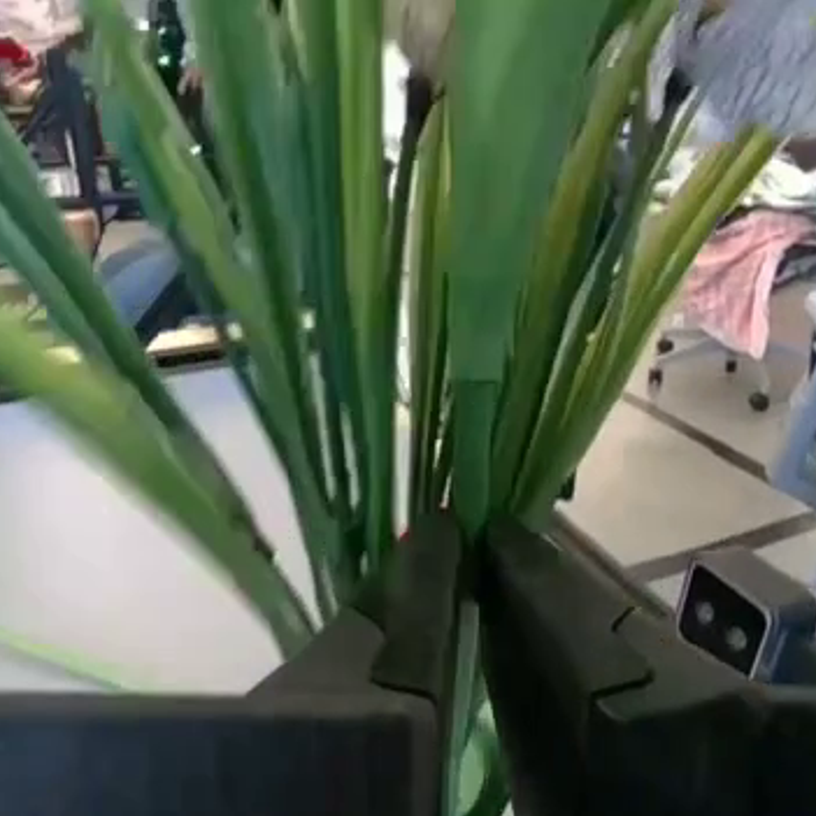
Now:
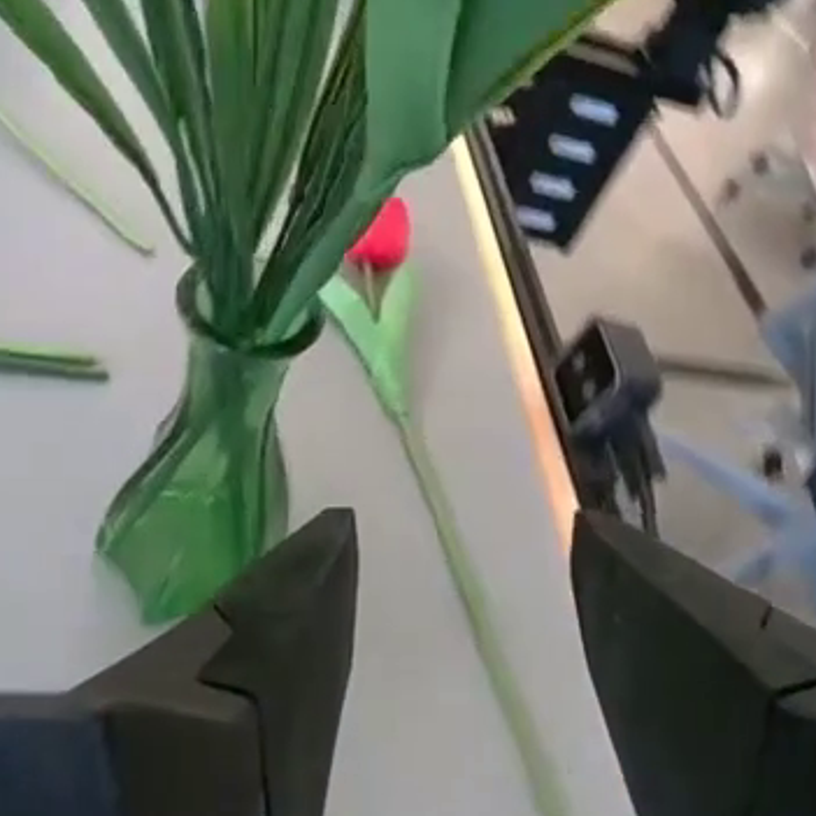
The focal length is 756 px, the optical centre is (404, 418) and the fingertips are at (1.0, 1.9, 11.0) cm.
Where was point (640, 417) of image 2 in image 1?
[811, 643]
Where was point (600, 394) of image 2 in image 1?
[760, 638]
